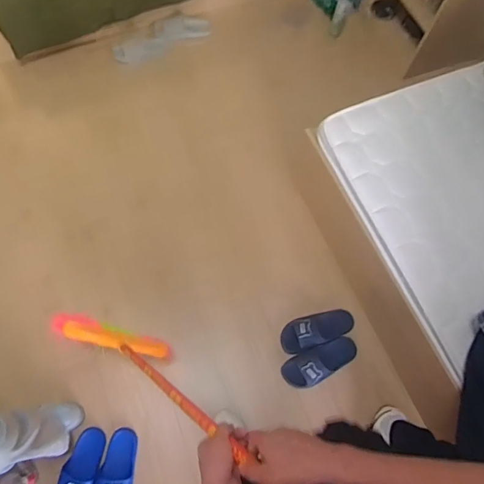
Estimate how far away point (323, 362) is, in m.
1.485
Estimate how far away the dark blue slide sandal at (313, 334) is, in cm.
156.0
